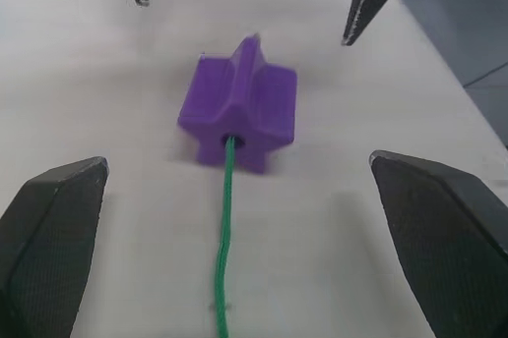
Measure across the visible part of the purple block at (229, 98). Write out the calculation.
True span ≈ 3.2 cm
Edges: (188, 92), (294, 109)
Span in the image = √((294 - 188)² + (109 - 92)²) = 107 px
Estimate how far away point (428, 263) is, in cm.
7.5
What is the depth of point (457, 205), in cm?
6.7
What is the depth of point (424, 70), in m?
0.15
